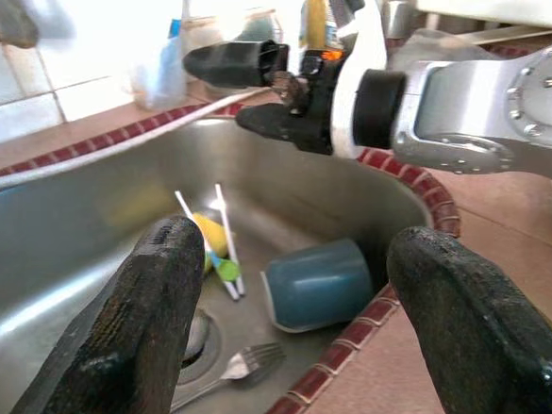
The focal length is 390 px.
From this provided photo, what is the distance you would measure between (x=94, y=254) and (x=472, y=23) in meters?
0.76

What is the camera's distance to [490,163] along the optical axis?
0.20 meters

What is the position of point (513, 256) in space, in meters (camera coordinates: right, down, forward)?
(0.155, 0.032, 0.248)

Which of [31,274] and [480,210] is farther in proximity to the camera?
[31,274]

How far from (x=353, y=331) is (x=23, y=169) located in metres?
0.34

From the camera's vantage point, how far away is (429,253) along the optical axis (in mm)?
87

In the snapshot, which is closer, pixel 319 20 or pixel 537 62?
pixel 537 62

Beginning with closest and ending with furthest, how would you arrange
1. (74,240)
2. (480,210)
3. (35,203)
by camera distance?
(480,210)
(35,203)
(74,240)

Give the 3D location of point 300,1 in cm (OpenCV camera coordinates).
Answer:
(3.2, -27.0, 49.9)

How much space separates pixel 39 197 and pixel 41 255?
6.4 centimetres

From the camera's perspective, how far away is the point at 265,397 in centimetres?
34.1

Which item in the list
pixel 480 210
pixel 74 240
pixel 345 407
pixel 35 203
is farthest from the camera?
pixel 74 240

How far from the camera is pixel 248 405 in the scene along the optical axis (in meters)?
0.34

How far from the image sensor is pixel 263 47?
0.22 m

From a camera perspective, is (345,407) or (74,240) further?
(74,240)

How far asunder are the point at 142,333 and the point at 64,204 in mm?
374

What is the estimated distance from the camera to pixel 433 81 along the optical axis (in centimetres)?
21.1

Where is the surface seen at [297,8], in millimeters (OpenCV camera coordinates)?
(28, -262, 499)

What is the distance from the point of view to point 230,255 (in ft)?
1.48

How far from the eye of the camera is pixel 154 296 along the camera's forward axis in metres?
0.07

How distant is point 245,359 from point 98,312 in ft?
1.06

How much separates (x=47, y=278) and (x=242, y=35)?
1.128 ft

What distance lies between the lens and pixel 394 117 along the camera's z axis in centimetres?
21.8
